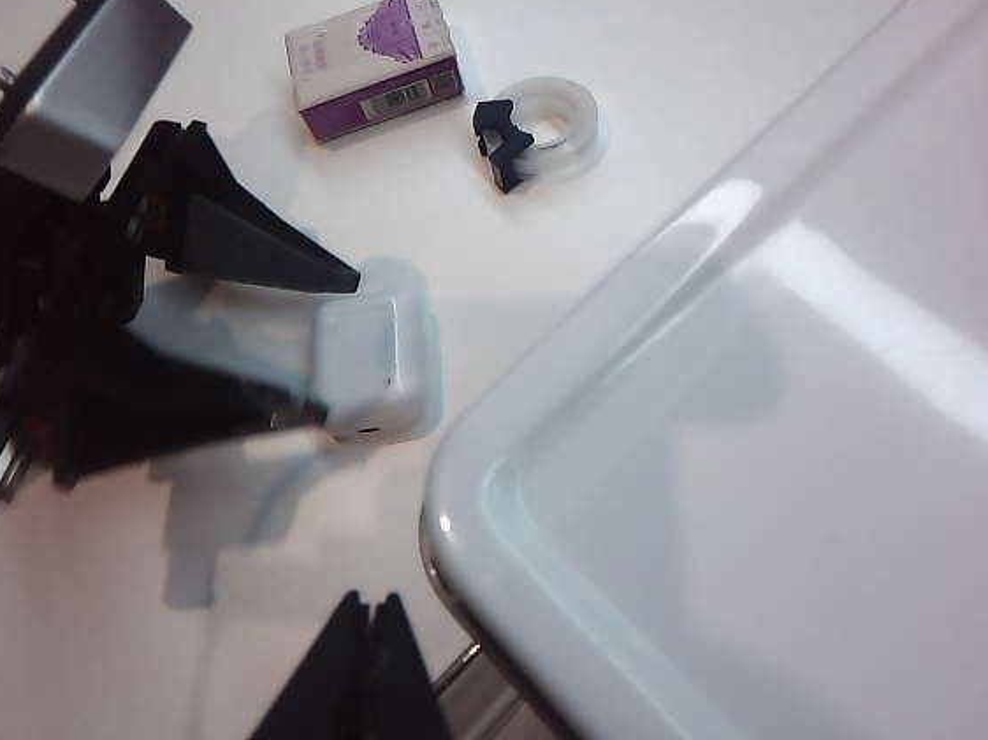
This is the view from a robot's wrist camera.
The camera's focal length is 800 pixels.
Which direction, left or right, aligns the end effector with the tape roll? right
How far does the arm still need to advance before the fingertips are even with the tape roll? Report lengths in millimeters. 271
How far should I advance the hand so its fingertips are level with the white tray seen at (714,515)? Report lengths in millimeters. 118
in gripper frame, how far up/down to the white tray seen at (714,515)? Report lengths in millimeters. 99 down
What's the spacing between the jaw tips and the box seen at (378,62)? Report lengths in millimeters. 295
